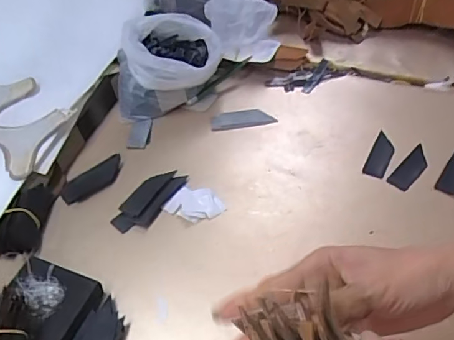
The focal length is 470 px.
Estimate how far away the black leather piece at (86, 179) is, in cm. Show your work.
Endpoints: (61, 198), (121, 163)
Actual size ~ 7.9 cm
Size in the image = sqrt((121 - 61)**2 + (198 - 163)**2) = 69 px
Depth = focal length * actual size / size in the image = 470 * 7.9 / 69 = 53.8 cm
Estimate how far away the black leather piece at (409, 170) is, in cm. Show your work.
Endpoints: (421, 146), (388, 183)
Actual size ~ 5.4 cm
Size in the image = sqrt((421 - 388)**2 + (183 - 146)**2) = 50 px
Depth = focal length * actual size / size in the image = 470 * 5.4 / 50 = 50.8 cm
